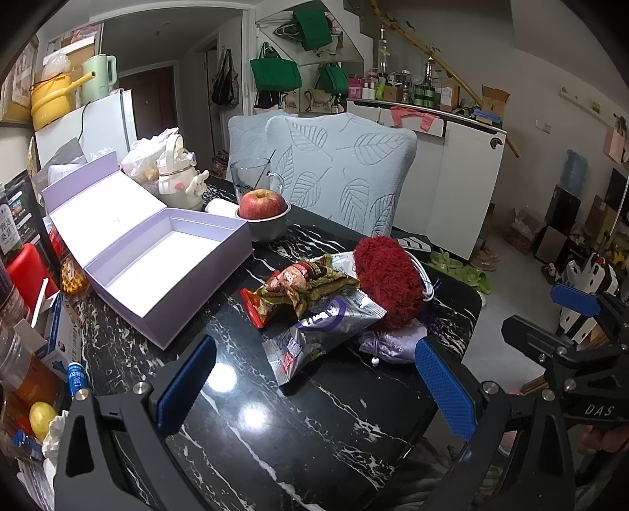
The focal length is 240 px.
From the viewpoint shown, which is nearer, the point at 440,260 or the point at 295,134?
the point at 295,134

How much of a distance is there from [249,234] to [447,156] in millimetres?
1443

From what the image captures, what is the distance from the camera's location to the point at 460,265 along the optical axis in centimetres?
148.7

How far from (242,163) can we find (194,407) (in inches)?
18.87

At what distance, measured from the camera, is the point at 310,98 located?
2083mm

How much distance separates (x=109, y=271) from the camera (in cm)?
32.1

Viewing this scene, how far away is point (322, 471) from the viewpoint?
0.492 feet

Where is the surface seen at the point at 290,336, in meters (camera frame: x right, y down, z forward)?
(-0.022, 0.066, 0.221)

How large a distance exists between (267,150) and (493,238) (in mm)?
2229

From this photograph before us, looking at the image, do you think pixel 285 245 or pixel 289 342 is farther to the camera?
pixel 285 245

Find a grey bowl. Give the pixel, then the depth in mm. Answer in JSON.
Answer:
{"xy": [269, 230], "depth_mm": 387}

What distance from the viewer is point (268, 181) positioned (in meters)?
0.472

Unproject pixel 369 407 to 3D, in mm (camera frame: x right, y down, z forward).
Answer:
(54, 136, 199)

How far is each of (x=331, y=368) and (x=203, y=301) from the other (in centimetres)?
19.0

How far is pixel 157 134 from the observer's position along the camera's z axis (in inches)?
108.47

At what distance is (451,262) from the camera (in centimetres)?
149.7

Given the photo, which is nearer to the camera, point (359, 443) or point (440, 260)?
point (359, 443)

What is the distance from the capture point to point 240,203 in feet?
1.261
